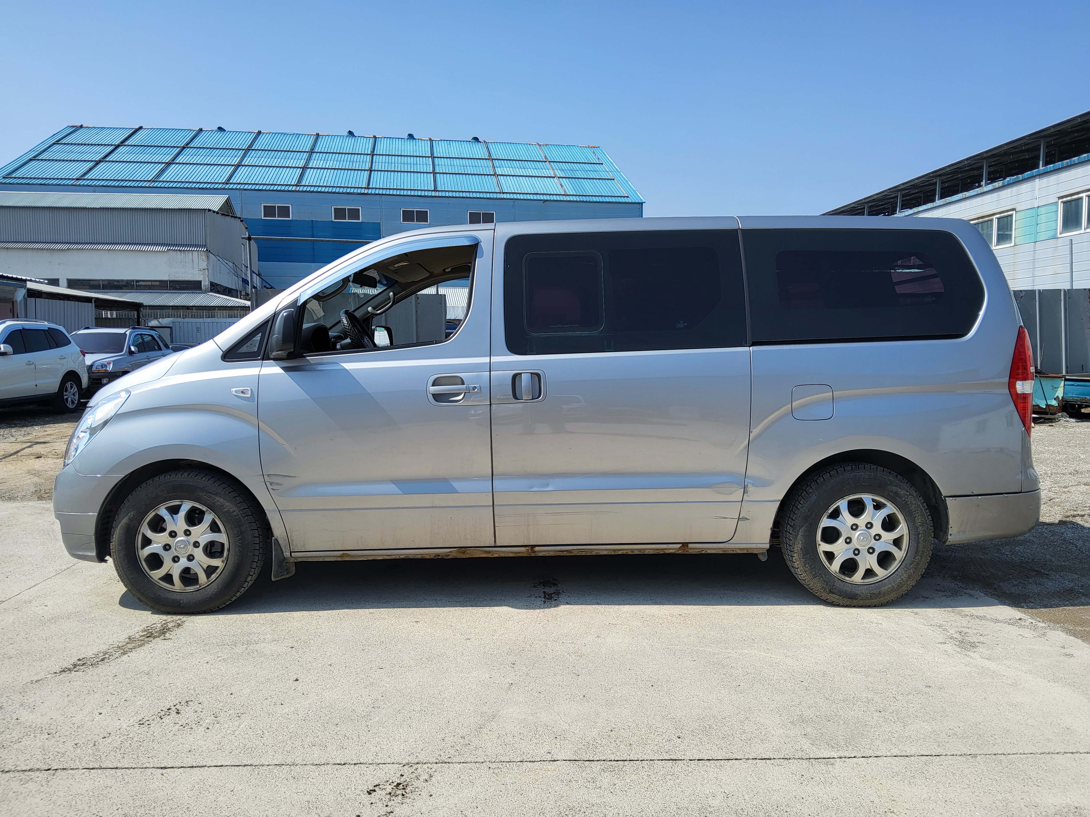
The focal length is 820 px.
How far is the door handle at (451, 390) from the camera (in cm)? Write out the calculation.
Edge pixels: (428, 391), (481, 388)
Actual span ≈ 24.3 cm
Span in pixels = √((481 − 428)² + (391 − 388)²) = 53 px
Distance = focal length × actual span / span in pixels = 820 × 24.3 / 53 = 376.0 cm
